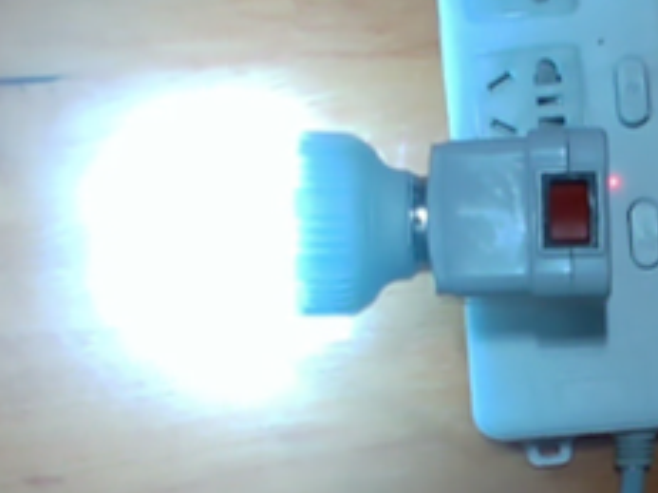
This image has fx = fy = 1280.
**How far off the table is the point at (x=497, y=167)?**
Its height is 90 mm.

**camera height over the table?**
The camera is at 408 mm.

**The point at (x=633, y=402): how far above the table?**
It's 33 mm up.

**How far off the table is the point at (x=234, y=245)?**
It's 0 mm up.

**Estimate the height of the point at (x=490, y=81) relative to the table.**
It's 33 mm up.

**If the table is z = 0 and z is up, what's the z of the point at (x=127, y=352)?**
It's 0 mm up.

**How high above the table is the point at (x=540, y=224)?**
It's 93 mm up.

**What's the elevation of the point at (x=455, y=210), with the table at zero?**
It's 89 mm up.

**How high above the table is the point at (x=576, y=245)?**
Its height is 94 mm.

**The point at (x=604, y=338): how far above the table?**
Its height is 33 mm.

